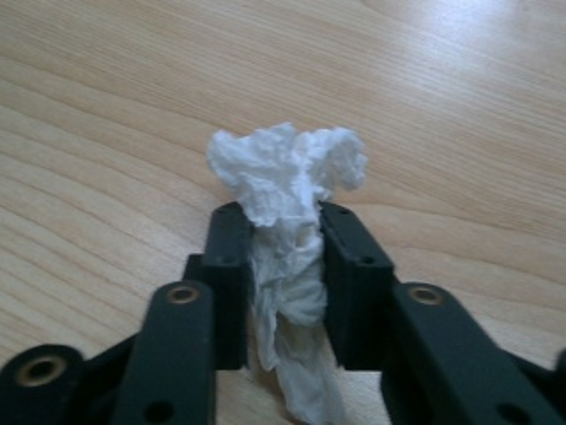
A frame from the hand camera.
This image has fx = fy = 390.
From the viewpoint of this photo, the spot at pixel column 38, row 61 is 140 mm away.
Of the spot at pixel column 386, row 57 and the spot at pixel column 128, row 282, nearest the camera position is the spot at pixel column 128, row 282.
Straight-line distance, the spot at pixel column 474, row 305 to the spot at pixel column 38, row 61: 172 mm.
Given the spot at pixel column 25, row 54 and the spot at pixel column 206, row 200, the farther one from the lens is the spot at pixel column 25, row 54.
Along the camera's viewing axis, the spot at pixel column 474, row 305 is 111 mm out.
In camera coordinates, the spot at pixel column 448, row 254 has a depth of 117 mm.
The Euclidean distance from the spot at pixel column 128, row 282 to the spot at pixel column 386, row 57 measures 129 mm.
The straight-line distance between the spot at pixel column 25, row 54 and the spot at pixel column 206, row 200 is 100 mm.
